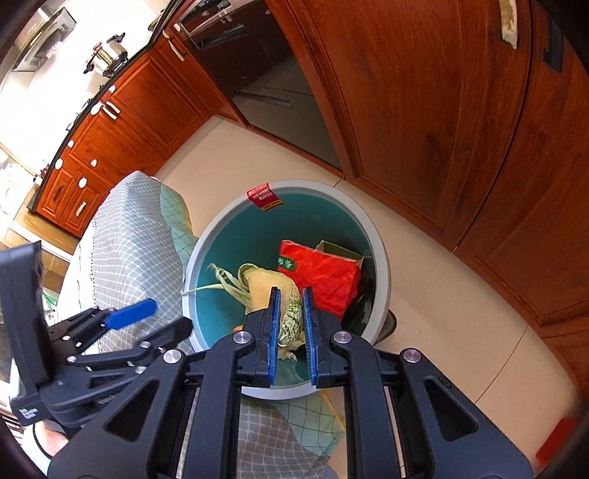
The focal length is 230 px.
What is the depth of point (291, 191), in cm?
26.3
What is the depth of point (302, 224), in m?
0.308
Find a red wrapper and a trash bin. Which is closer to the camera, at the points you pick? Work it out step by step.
Red wrapper: pixel (332, 276), depth ≈ 20.9 cm
Trash bin: pixel (316, 212), depth ≈ 27.6 cm
Depths: 20.9 < 27.6
Closer: red wrapper
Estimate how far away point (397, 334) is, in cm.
51.2
